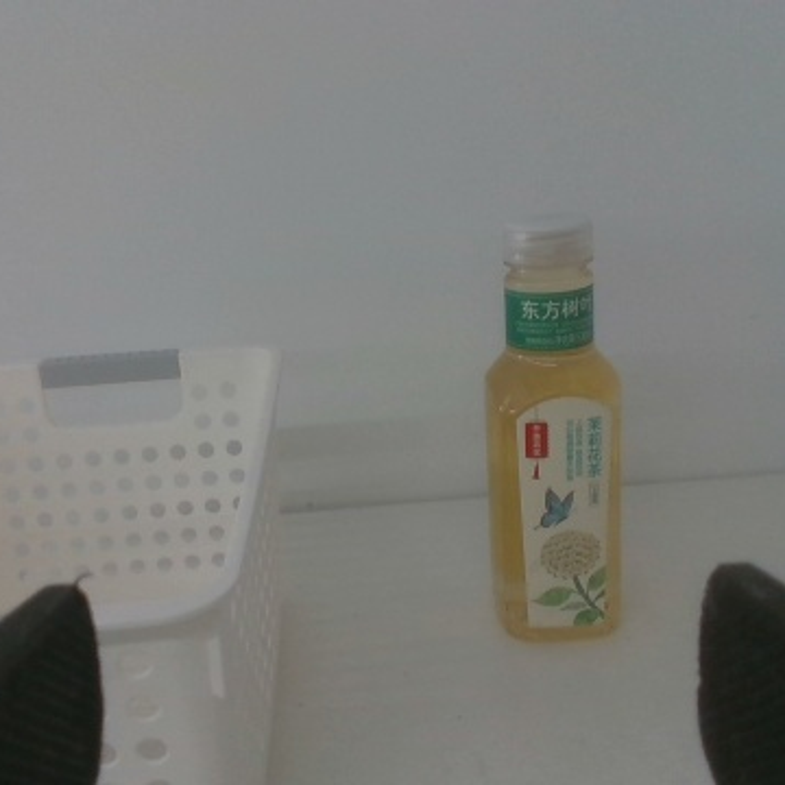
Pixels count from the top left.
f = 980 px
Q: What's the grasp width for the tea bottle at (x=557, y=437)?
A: 6.0 centimetres
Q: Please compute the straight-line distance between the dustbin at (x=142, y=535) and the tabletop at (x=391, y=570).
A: 14.4 centimetres
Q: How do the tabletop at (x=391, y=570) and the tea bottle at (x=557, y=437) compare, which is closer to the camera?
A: the tea bottle
